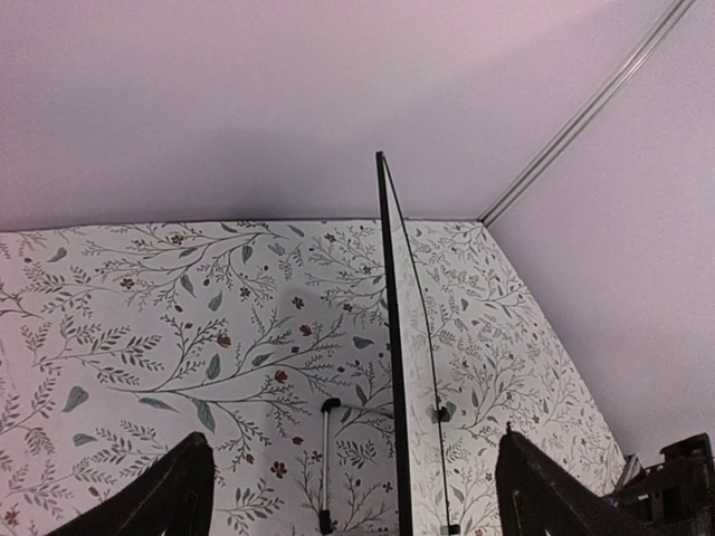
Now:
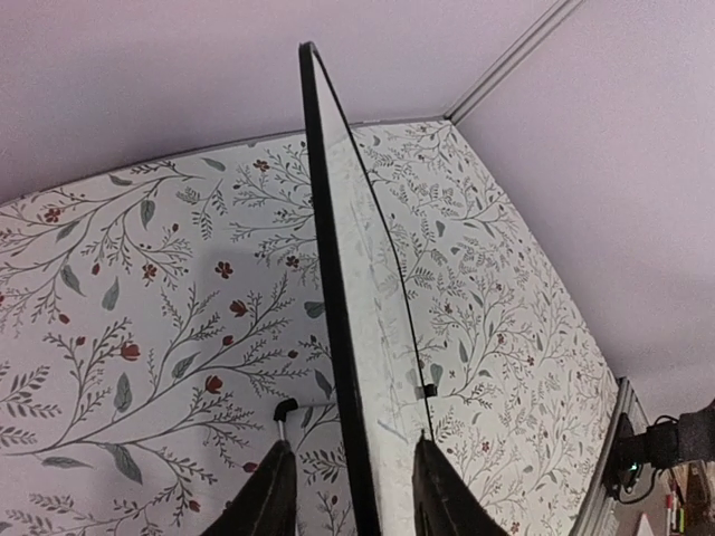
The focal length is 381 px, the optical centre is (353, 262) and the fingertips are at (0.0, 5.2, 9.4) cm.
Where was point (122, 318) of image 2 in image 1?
[221, 318]
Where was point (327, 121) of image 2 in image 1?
[391, 210]
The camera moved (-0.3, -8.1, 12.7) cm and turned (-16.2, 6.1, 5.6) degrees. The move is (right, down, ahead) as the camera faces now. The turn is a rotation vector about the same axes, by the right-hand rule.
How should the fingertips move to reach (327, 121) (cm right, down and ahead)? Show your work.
Same point in image 1: (391, 210)
Lens distortion: too large to triangulate
Depth ≈ 14.7 cm
Right of the camera ≈ -1.1 cm
Down from the camera ≈ -5.7 cm
From the fingertips = (right, down, depth) − fingertips = (-1.1, -5.7, 14.7) − (0.0, 5.2, 9.4) = (-1.1, -10.9, 5.3) cm
Between the fingers? no
